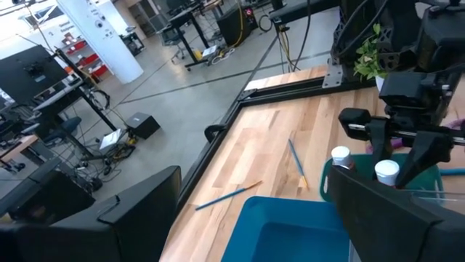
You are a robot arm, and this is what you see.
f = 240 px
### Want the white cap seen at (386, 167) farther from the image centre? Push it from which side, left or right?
left

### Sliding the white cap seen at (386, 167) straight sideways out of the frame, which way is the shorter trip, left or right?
right

